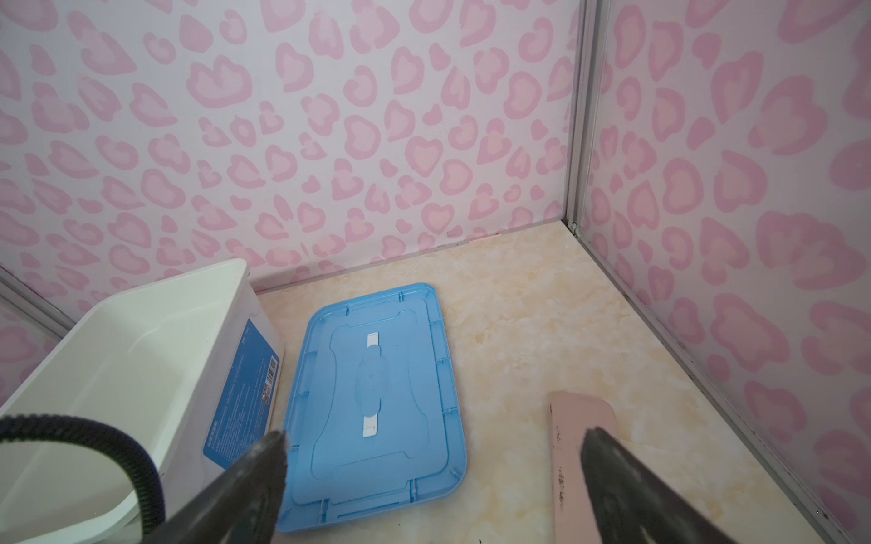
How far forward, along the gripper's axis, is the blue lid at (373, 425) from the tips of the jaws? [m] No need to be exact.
The blue lid at (373, 425): 0.22 m.
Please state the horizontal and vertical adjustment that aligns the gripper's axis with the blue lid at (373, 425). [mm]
Shift 77 mm to the left and 268 mm down.
